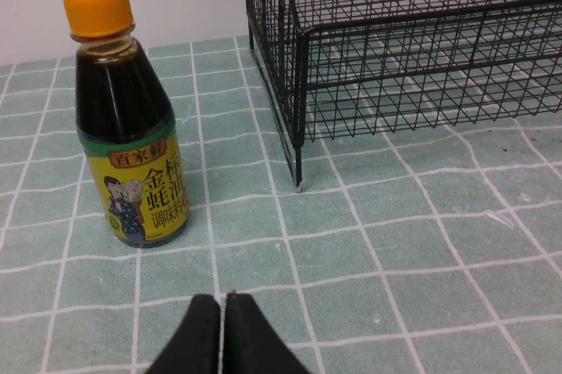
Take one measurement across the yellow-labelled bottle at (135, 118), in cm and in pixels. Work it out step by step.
Physical span ≈ 5.3 cm
Opposite edges: (77, 128), (173, 112)
Span in pixels = √((173 - 77)² + (128 - 112)²) = 97 px
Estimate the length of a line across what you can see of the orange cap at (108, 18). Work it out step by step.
Physical span ≈ 3.0 cm
Opposite edges: (68, 18), (133, 18)
Span in pixels = 133 - 68 = 65 px
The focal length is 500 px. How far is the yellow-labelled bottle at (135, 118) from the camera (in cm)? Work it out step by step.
Distance from the camera = focal length · physical span / span in pixels = 500 · 5.3 / 97 = 27.3 cm
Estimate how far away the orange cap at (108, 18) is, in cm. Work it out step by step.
Distance from the camera = focal length · physical span / span in pixels = 500 · 3.0 / 65 = 23.1 cm
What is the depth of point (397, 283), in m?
0.285
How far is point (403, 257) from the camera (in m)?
0.299
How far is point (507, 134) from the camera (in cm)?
37.8
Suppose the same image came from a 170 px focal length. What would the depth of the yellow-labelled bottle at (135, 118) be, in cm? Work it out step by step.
Distance from the camera = focal length · physical span / span in pixels = 170 · 5.3 / 97 = 9.3 cm
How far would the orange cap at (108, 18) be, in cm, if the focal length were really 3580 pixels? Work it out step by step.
Distance from the camera = focal length · physical span / span in pixels = 3580 · 3.0 / 65 = 165.2 cm
